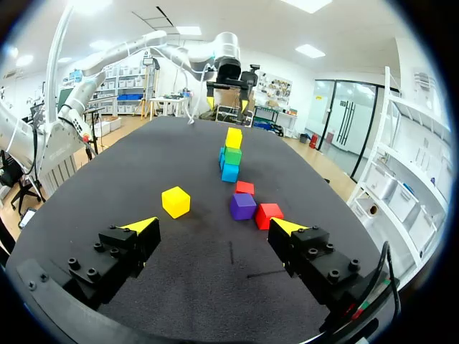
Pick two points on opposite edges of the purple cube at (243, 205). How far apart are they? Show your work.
Actual size ≈ 4.0 cm
Opposite edges: (243, 193), (243, 219)
Size in pixels = 219 - 193 = 26 px
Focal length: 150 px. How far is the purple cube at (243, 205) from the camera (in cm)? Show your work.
Depth = focal length * actual size / size in pixels = 150 * 4.0 / 26 = 23.1 cm
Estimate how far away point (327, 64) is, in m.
2.79
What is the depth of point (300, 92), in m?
4.14
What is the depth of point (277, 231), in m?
0.09
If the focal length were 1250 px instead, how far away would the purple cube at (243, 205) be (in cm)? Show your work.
Depth = focal length * actual size / size in pixels = 1250 * 4.0 / 26 = 192.3 cm
